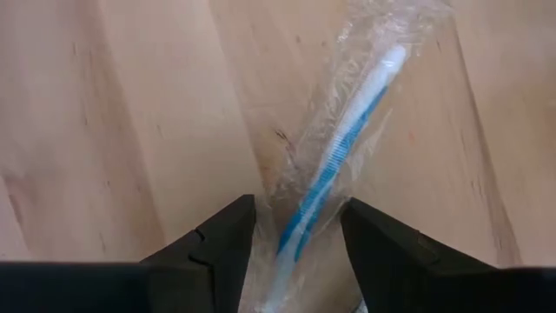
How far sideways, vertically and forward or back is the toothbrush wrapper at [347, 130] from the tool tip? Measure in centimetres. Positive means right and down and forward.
1.6, -2.9, 0.4
